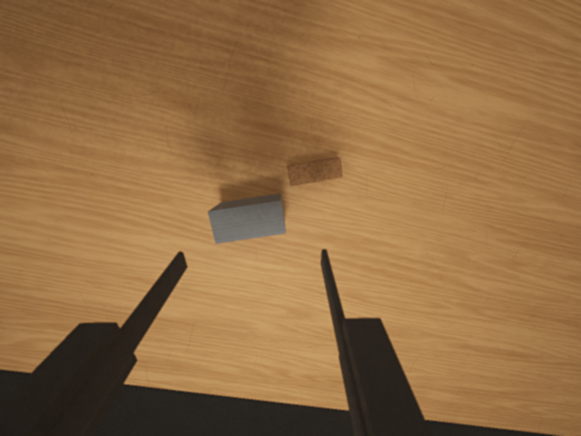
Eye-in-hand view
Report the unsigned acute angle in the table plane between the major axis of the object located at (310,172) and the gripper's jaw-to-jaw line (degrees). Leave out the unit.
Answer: 8
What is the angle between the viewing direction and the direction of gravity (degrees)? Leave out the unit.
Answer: 15
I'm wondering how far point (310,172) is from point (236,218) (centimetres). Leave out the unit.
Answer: 9
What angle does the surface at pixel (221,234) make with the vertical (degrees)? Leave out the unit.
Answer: 90
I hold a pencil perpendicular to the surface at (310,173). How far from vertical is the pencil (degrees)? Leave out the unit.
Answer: 0
